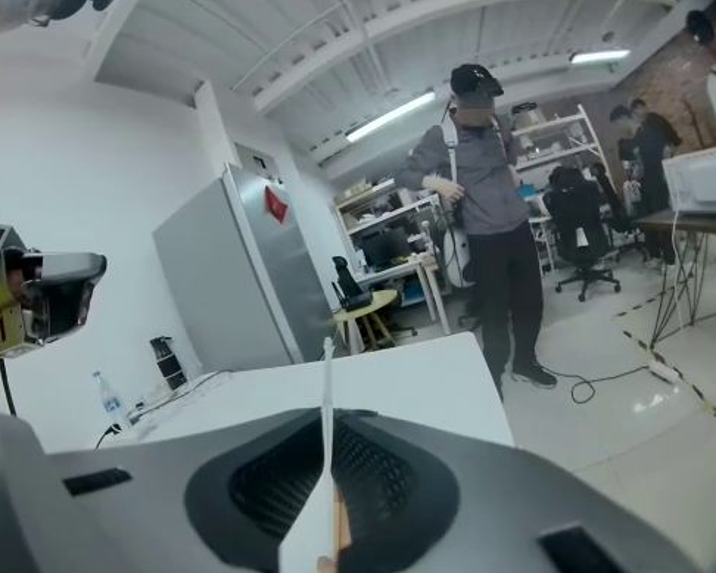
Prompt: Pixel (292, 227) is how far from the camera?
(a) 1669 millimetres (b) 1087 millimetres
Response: (b) 1087 millimetres

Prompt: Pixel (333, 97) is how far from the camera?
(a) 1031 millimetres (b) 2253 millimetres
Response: (b) 2253 millimetres

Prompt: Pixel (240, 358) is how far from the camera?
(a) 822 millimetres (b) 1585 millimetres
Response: (a) 822 millimetres

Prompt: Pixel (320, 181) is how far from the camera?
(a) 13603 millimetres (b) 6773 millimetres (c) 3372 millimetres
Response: (c) 3372 millimetres

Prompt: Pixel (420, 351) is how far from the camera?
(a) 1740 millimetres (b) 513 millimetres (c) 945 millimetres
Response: (b) 513 millimetres

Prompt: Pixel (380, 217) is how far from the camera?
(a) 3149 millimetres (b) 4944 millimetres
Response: (a) 3149 millimetres

